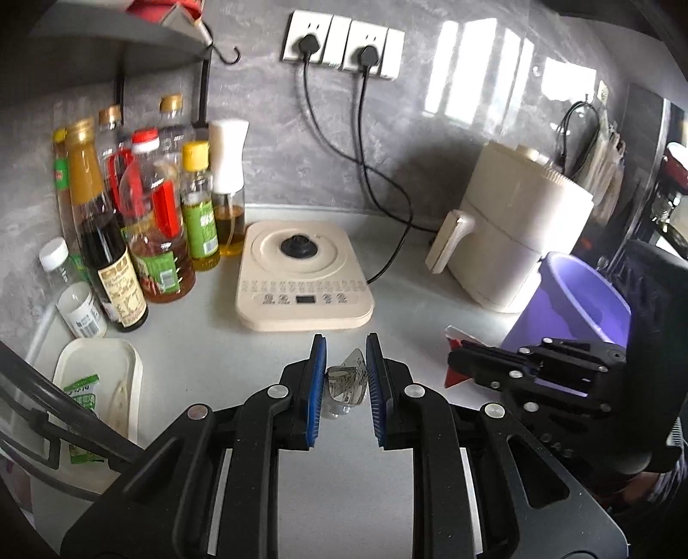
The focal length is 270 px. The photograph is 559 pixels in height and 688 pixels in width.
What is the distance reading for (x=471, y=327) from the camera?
0.366 m

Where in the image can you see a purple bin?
(572,301)

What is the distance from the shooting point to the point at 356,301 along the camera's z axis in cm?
32.9

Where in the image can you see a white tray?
(101,386)

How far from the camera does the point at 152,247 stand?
250 millimetres

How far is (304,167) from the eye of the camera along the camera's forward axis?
41.1cm

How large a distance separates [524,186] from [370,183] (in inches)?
10.47

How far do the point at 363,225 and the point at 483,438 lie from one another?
0.454 m

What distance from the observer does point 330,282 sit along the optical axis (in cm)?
35.1

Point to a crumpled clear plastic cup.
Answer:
[344,385]

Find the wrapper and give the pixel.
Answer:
[455,344]

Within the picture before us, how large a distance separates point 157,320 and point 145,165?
19.0 centimetres

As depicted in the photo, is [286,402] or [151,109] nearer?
[286,402]

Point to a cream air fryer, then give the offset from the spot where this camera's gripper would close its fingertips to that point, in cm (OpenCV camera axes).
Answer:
[520, 232], offset (25.5, -9.8, 18.3)

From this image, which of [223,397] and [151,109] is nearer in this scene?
[223,397]

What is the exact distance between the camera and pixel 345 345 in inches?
12.10

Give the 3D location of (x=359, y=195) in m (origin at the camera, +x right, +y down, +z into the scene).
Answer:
(0.029, -0.148, 0.466)

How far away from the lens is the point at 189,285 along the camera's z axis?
0.319m

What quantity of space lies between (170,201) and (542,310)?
438 millimetres

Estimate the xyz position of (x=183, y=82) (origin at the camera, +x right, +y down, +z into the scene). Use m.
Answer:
(-0.238, -0.290, 0.258)

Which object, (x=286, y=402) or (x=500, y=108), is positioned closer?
(x=286, y=402)

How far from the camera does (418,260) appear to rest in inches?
19.05
